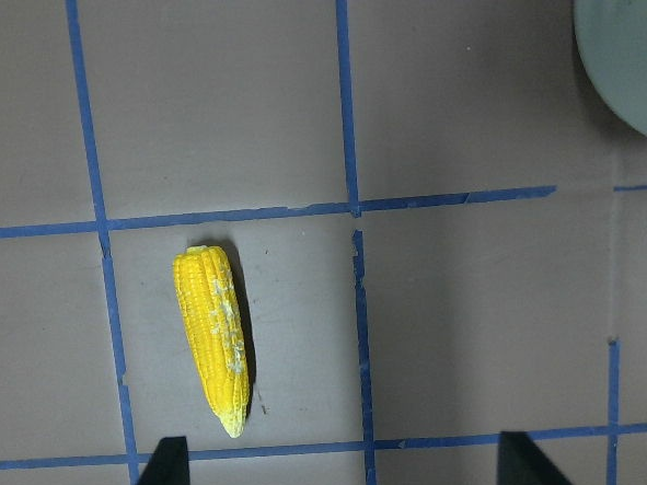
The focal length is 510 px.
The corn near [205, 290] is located 30cm from the end effector's fingertips.
